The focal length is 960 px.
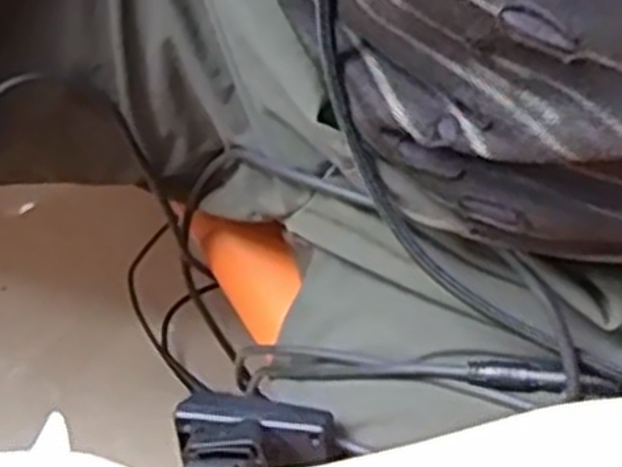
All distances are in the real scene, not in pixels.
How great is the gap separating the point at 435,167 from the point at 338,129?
43mm

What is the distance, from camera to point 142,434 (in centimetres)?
141.3

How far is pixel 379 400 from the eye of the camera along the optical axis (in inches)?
16.69

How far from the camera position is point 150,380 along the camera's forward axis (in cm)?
145.1

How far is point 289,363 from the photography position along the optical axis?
0.471 m

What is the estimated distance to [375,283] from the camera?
0.431 metres

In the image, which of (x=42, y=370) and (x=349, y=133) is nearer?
(x=349, y=133)

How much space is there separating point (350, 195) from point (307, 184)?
2.6cm

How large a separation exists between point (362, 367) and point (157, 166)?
0.145 m

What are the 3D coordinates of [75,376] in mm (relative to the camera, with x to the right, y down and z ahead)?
(-358, 217, 1422)

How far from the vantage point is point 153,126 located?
456mm

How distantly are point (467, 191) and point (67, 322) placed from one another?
1204 mm

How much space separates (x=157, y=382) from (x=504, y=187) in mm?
1190

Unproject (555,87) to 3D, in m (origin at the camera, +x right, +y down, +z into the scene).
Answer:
(0.067, -0.041, 0.277)

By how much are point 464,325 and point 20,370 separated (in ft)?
3.685

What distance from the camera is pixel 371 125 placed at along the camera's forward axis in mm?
328

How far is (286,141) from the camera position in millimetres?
404

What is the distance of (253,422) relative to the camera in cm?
41.1

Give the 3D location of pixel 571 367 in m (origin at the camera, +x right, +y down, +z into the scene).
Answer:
(0.093, 0.049, 0.371)
